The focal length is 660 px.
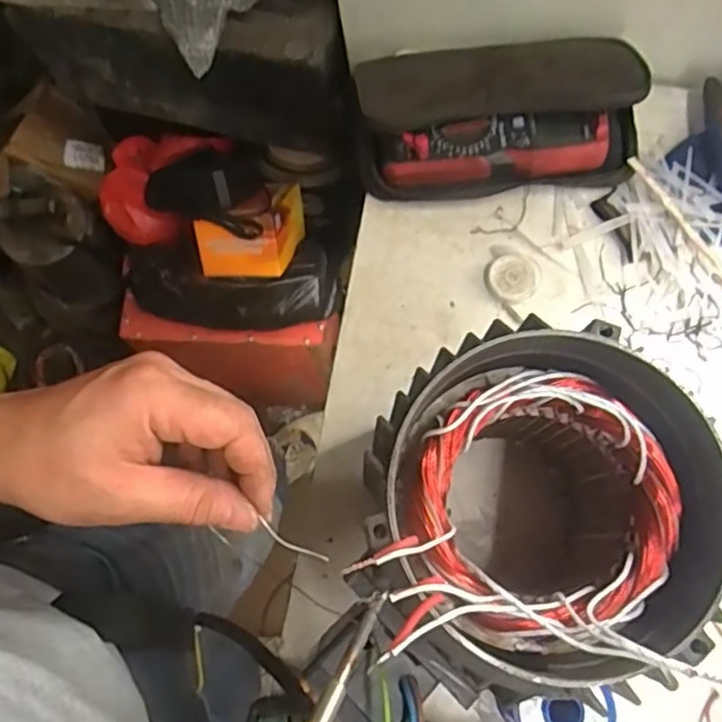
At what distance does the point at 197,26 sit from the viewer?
23.66 inches

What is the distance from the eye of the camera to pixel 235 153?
0.832 meters

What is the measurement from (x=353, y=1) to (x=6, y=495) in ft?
1.655

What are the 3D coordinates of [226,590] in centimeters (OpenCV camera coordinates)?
(-13.3, 22.8, 65.3)

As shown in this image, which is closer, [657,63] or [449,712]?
[449,712]

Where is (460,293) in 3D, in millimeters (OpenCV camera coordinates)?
(84, -56, 550)

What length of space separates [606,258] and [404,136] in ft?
0.649

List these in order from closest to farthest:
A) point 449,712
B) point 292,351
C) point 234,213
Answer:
point 449,712
point 234,213
point 292,351

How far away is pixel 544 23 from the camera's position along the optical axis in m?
0.569

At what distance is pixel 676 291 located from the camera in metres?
0.542

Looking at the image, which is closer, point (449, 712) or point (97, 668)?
point (97, 668)

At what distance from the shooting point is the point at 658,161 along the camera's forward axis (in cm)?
58.0

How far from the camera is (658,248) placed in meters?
0.546

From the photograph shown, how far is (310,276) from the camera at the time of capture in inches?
33.00

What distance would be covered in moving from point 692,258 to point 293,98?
426 millimetres

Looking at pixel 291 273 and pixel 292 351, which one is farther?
pixel 292 351

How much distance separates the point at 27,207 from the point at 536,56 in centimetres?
76.5

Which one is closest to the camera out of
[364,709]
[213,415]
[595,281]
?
[213,415]

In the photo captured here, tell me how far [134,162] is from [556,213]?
0.579m

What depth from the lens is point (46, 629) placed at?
0.345 m

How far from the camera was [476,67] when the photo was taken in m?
0.546

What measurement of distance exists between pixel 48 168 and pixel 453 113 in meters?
0.738

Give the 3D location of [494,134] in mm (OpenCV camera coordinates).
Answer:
(109, -187, 540)
